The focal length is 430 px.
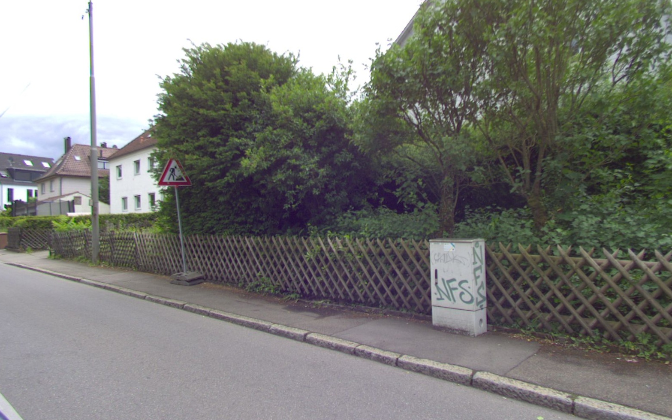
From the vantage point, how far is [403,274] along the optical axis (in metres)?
6.67

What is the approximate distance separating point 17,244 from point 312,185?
20885mm

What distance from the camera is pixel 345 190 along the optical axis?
8026mm

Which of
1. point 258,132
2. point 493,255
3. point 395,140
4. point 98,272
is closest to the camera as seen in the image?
point 493,255

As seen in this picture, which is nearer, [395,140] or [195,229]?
[395,140]

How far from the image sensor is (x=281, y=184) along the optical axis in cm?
774

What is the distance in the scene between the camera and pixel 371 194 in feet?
34.7

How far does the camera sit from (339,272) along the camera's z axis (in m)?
6.88

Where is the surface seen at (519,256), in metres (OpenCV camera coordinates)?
(2.17, 0.53, 5.05)

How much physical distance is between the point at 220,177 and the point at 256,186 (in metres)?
0.93

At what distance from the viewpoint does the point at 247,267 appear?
851 cm

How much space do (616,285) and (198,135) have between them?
25.7 ft

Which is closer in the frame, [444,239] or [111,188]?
[444,239]

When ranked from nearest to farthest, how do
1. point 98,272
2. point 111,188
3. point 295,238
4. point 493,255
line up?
point 493,255, point 295,238, point 98,272, point 111,188

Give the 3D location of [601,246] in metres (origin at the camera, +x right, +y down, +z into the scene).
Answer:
(3.17, 0.42, 5.09)

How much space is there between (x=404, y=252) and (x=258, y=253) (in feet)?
13.4

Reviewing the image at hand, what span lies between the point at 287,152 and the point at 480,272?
3.99 metres

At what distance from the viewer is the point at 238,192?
882 cm

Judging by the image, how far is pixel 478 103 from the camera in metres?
6.12

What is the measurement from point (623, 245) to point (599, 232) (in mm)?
322

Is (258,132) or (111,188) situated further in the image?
(111,188)

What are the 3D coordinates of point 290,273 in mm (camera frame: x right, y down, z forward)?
(-803, 1098, 7673)

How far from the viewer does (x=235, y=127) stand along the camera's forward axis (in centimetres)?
881
